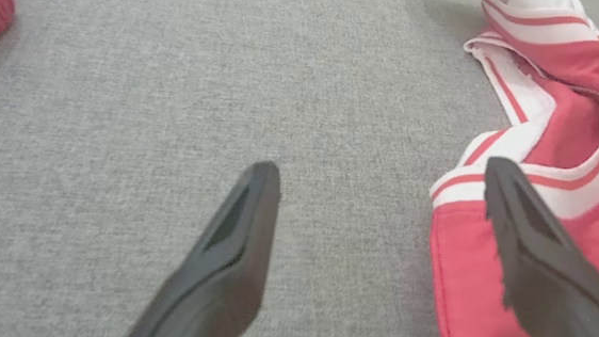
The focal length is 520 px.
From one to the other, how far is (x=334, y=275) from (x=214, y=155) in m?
0.064

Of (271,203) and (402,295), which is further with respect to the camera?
(402,295)

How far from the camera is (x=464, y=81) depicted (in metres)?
0.254

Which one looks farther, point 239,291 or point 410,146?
point 410,146

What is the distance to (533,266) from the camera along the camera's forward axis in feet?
0.252

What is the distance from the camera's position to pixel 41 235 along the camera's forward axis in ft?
0.561

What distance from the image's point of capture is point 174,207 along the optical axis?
0.183m

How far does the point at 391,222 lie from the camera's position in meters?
0.190

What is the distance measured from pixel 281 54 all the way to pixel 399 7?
0.307 ft

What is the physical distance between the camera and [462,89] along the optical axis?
9.82 inches

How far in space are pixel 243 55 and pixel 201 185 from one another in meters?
0.078

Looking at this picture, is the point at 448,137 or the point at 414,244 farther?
the point at 448,137

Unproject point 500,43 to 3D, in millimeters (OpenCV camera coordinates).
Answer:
(107, -67, 262)

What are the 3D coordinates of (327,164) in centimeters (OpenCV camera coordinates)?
(1.1, -0.1, 20.4)

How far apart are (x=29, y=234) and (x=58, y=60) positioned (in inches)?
3.29

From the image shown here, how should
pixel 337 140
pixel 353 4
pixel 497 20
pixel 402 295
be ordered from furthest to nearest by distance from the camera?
pixel 353 4 > pixel 497 20 > pixel 337 140 > pixel 402 295

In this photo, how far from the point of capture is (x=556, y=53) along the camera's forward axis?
23.4 cm

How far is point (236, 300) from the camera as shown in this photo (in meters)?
0.081

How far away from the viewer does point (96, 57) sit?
22.8 centimetres

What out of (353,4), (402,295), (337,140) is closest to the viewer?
(402,295)

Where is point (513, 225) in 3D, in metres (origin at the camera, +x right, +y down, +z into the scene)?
(0.036, 0.010, 0.084)

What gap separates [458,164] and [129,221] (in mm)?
127

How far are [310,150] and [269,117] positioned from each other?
24mm
